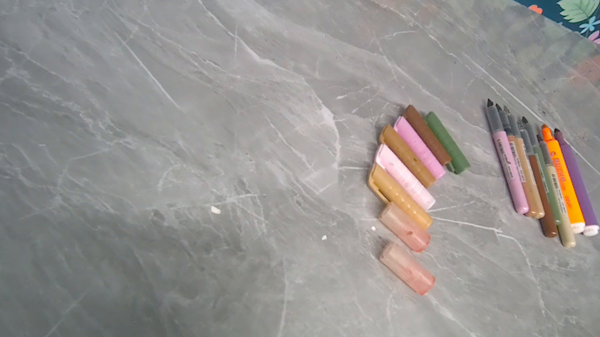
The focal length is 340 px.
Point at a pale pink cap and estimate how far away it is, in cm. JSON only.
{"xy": [398, 261], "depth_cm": 22.2}
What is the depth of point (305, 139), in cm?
24.8
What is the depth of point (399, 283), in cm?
22.9
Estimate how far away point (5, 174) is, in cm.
16.5
